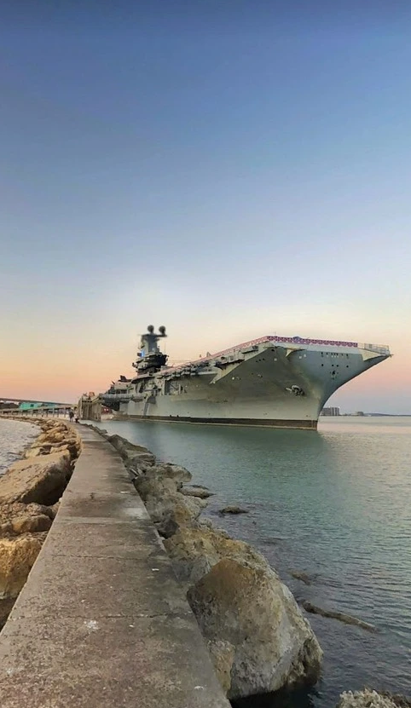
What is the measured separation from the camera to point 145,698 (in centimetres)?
197

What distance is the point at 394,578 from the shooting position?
697 cm

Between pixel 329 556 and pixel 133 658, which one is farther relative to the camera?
pixel 329 556

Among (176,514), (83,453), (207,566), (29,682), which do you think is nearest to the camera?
(29,682)

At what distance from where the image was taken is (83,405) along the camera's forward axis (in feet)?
183

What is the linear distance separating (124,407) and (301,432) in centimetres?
4282

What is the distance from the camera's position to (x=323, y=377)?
128ft

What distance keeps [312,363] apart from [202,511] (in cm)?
2761

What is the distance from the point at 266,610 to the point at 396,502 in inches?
429

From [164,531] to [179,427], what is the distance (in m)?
46.6

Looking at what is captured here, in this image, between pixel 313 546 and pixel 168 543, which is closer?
pixel 168 543

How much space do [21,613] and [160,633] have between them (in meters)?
0.91

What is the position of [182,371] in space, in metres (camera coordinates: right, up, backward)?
(-2.35, -1.86, -46.95)

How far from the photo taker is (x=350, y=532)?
9.61 m

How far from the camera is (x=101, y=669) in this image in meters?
2.19

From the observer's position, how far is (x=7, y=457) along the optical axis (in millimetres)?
21725

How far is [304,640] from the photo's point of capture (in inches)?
156

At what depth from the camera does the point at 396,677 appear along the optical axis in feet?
14.1

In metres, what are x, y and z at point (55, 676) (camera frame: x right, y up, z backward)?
(-0.70, -1.52, -2.10)

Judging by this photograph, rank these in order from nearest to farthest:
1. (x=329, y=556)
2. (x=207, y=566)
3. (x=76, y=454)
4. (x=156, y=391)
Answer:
1. (x=207, y=566)
2. (x=329, y=556)
3. (x=76, y=454)
4. (x=156, y=391)

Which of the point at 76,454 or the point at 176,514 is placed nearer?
the point at 176,514

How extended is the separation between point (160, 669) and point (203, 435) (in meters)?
36.1

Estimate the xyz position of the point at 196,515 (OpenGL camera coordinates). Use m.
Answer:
(-0.18, -3.25, -9.03)
